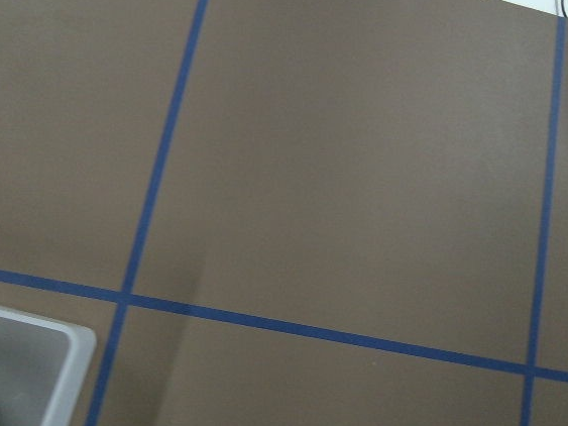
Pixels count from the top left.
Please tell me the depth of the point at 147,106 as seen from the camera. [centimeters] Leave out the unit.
45.3
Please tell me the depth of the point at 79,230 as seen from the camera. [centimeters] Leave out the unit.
42.2
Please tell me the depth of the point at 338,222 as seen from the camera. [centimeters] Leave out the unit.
46.1
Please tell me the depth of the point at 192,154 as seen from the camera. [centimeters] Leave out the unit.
45.1
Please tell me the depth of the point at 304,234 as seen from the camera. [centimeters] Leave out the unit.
45.4
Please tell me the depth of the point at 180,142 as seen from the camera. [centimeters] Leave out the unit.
45.1
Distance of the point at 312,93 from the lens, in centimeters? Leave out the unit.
48.2
